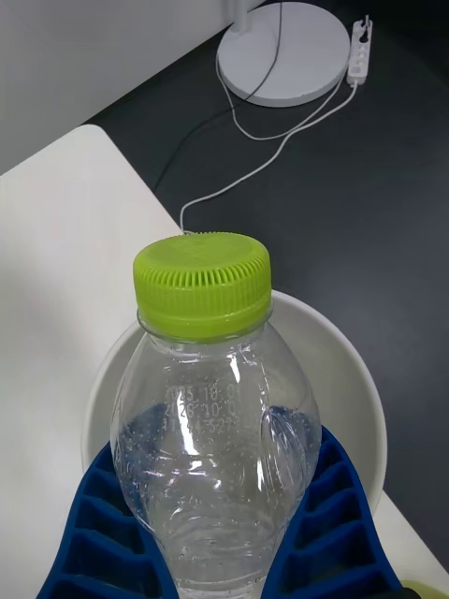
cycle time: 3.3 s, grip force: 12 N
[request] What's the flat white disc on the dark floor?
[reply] A round stand base
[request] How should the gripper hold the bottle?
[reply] Squeeze it gently around the body, since thin plastic crushes easily.
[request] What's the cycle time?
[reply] 3.3 s
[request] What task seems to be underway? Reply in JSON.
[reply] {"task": "holding a bottle over a round white container, likely to drop it in"}
[request] What is the distance between the camera and the spot at column 406, row 65?
[reply] 1.53 metres
[request] Estimate depth: the white power strip near column 360, row 50.
[reply] 1.52 metres
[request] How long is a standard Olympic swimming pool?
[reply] 50 metres
